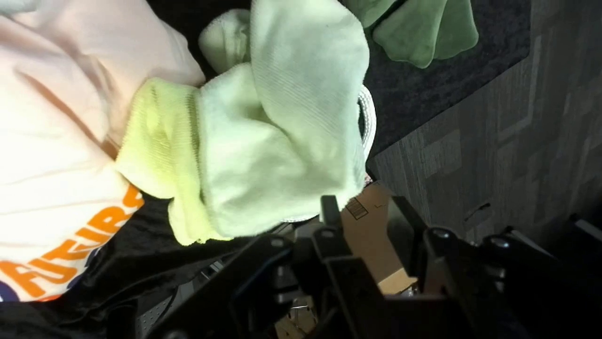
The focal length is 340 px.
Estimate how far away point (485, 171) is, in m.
2.224
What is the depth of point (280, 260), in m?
0.112
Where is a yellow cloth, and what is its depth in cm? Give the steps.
Position in the image: (157, 158)
Opposite edges: (121, 173), (198, 157)
Span in the image = √((198 − 121)² + (173 − 157)²) = 79 px
Real span ≈ 5.4 cm
Distance from the camera = focal length × real span ÷ span in the image = 340 × 5.4 ÷ 79 = 23.2 cm
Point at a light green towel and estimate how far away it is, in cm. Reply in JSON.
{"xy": [427, 32], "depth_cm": 33.2}
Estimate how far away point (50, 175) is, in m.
0.202
